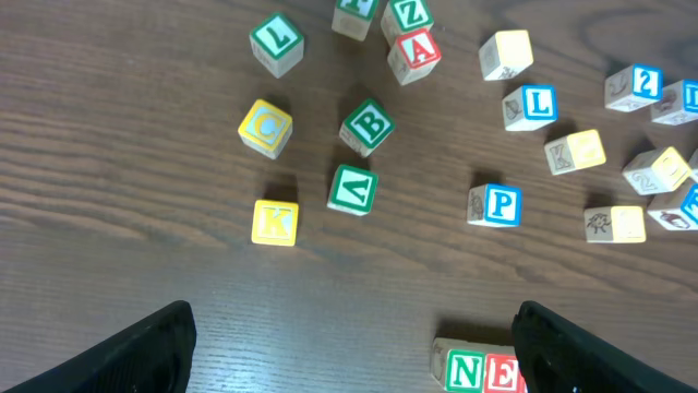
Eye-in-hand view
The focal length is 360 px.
- Relative to the TCP, is the yellow-topped cube at (275, 222) off to the right? Answer yes or no.
- No
- Along the gripper's pointing direction, how far is the fingertip plane from the wooden cube at (634, 86)? A rough figure will do. Tell me briefly.
- About 25 centimeters.
- Robot self-check: advance 40 centimeters in gripper direction; still short of the yellow-topped cube at (275, 222)? Answer yes or no.
- No
- Up-down offset from the TCP line to the wooden cube at (634, 86), per the wrist camera? A rough figure will do. Tell me briefly.
- Roughly 2 centimeters up.
- How far must the end effector travel sideways and vertically to aim directly at the block at (277, 39)? A rough figure will do. Answer in a sentence.
- Adjust 6 centimeters left and 6 centimeters up.
- Do we move right or left to line up with the wooden cube at (634, 86)? Tell me briefly.
- Right, that's it.
